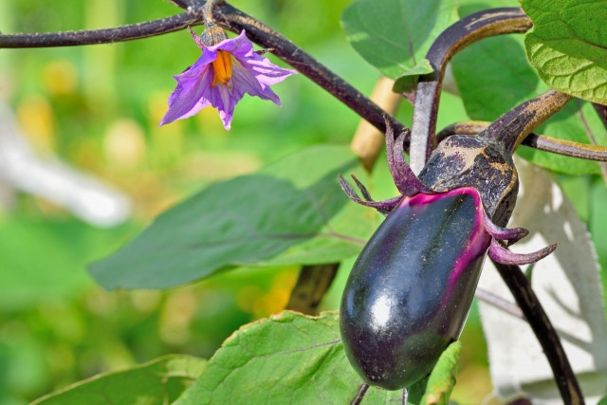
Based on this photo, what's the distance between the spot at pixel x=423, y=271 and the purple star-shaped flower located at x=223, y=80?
5.5 in
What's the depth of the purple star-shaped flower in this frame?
19.2 in
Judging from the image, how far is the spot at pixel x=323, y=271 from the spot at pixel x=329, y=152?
2.9 in
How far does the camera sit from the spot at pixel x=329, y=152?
26.8 in
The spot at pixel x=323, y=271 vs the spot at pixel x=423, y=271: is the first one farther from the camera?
yes
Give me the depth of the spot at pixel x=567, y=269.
23.2 in
